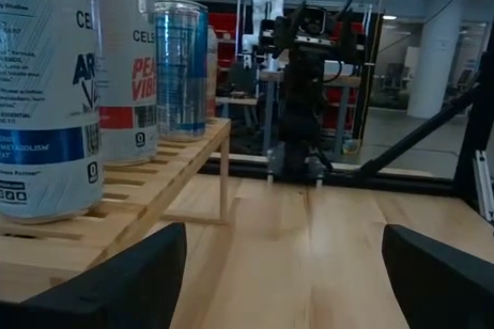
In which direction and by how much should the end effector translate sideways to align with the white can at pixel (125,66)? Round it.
0.11 m to the left to line up with the white can at pixel (125,66).
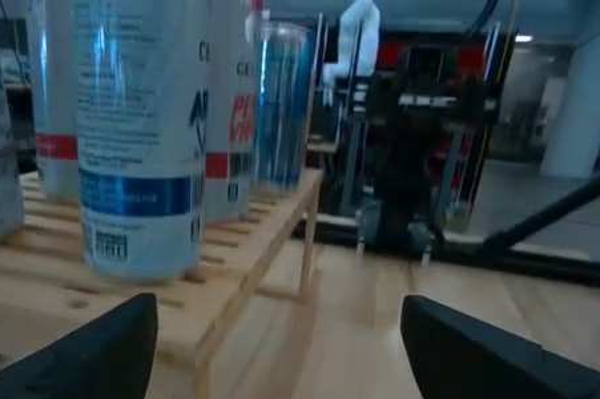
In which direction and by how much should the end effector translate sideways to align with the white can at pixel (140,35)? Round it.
0.05 m to the left to line up with the white can at pixel (140,35).
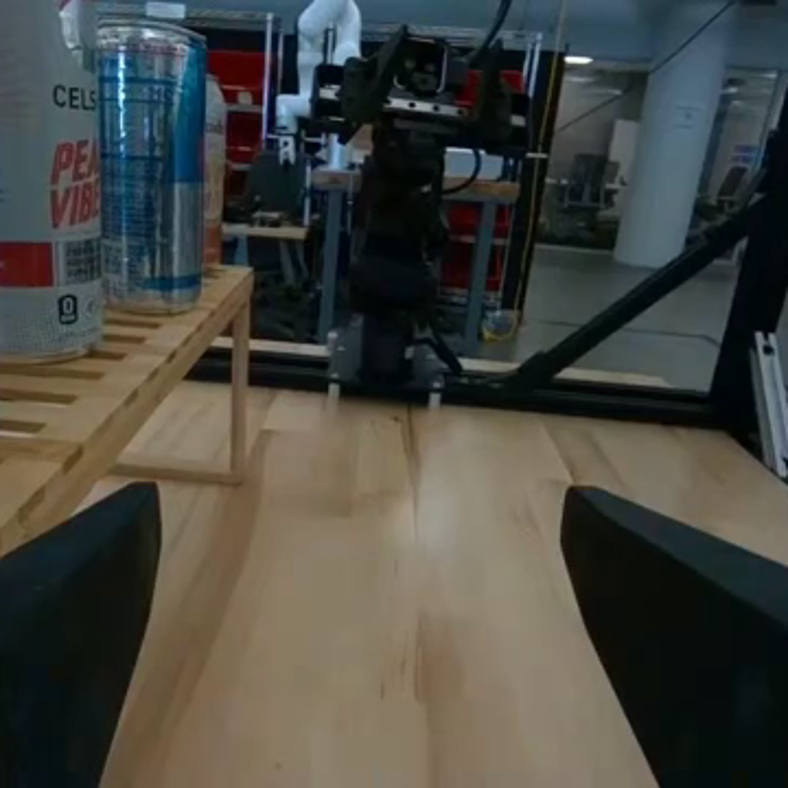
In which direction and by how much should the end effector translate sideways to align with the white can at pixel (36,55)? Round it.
0.11 m to the left to line up with the white can at pixel (36,55).
